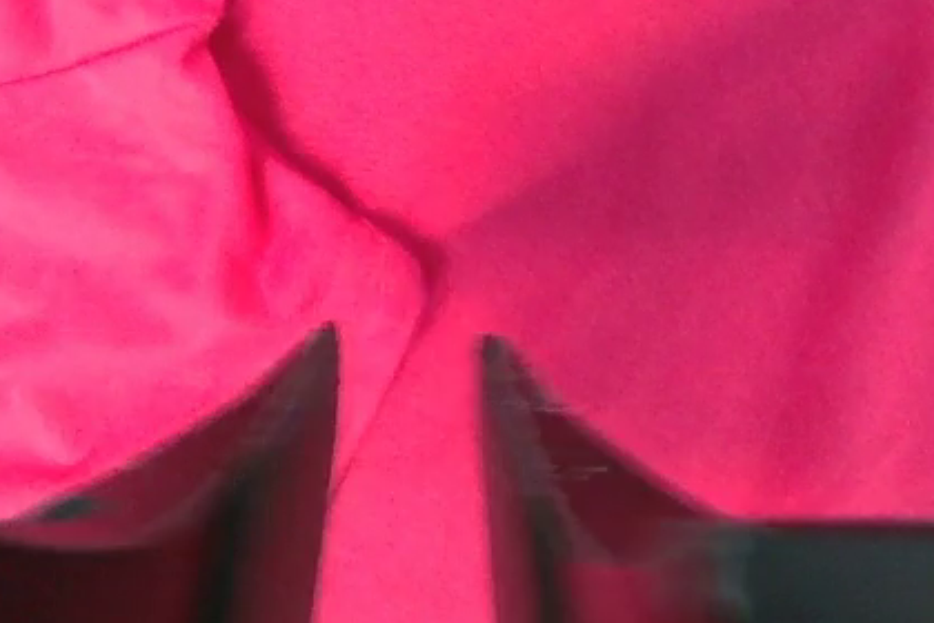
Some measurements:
From the look of it, the cloth near column 701, row 54 is 0.17 metres from the camera.
In the photo, the cloth near column 701, row 54 is found to the right of the gripper.
